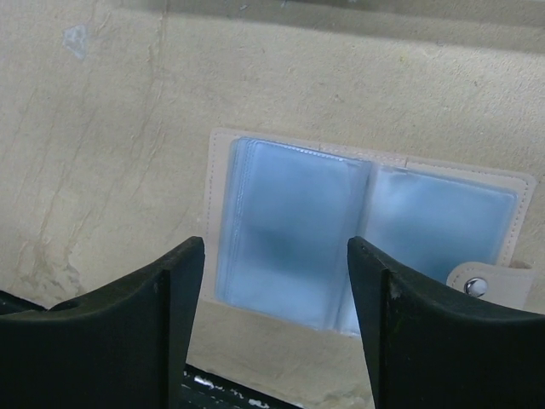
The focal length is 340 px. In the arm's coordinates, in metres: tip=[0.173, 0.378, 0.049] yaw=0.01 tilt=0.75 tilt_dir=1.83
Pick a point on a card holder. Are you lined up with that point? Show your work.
Card holder: pixel (341, 230)
Spot straight below the gripper: (290, 227)
Gap right in the picture ~ 0.027 m
Gap up in the picture ~ 0.000 m
Picture right, in the arm's axes = (cos(yaw), sin(yaw)) = (cos(0.01), sin(0.01)) = (1.000, 0.010)
Picture up, in the arm's axes = (-sin(yaw), cos(yaw)) = (-0.010, 1.000)
Move = gap right * picture right + gap up * picture up = 0.027 * (1.000, 0.010) + 0.000 * (-0.010, 1.000) = (0.027, 0.000) m
New position = tip + move = (0.173, 0.378) + (0.027, 0.000) = (0.200, 0.378) m
Distance to move = sqrt(0.027**2 + 0.000**2) = 0.027 m
Lined up (within 0.02 m)? 0.027 >= 0.02, so no
